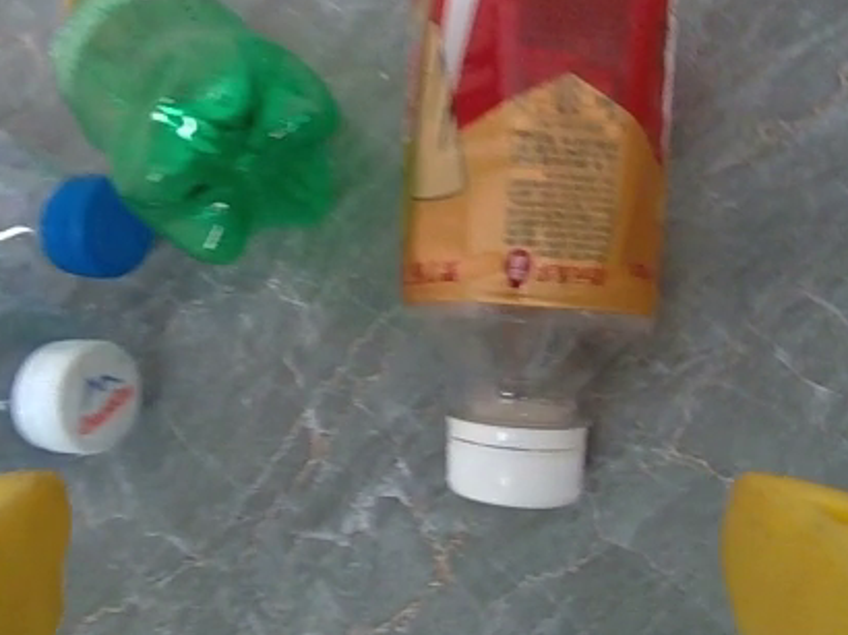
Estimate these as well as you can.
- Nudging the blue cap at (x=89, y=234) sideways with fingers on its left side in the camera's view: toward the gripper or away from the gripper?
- Toward the gripper.
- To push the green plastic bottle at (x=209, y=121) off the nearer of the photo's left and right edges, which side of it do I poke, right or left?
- Right.
